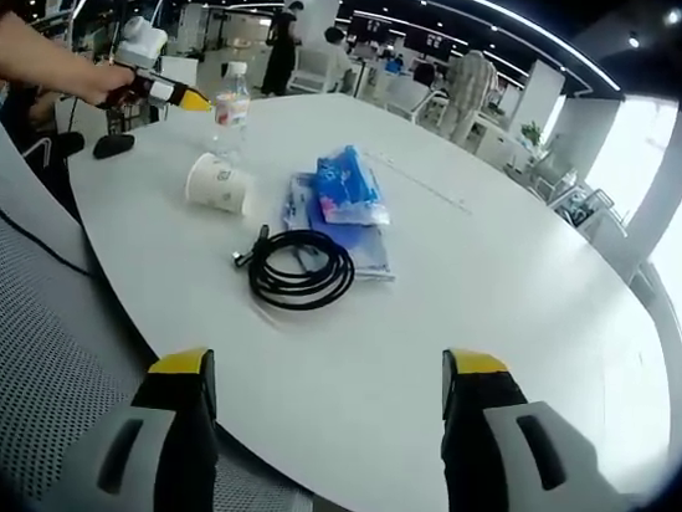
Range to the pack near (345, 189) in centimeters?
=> approximately 36.2 cm
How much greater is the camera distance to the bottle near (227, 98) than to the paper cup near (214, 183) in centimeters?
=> approximately 5.9 cm
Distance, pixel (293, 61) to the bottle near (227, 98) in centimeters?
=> approximately 318.6 cm
